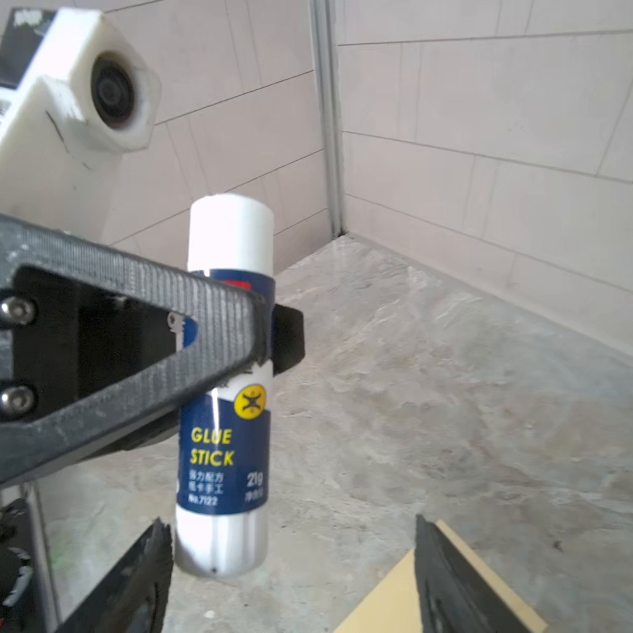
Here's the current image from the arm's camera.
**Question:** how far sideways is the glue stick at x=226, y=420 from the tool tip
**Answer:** For the glue stick at x=226, y=420: 15 mm left.

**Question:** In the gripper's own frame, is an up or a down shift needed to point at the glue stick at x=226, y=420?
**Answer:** Move up.

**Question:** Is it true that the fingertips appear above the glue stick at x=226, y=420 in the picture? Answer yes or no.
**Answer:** No.

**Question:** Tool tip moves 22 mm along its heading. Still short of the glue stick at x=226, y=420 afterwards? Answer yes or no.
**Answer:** No

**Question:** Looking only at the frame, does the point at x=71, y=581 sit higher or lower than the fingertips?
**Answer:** In the frame, the point at x=71, y=581 appears lower than the fingertips.

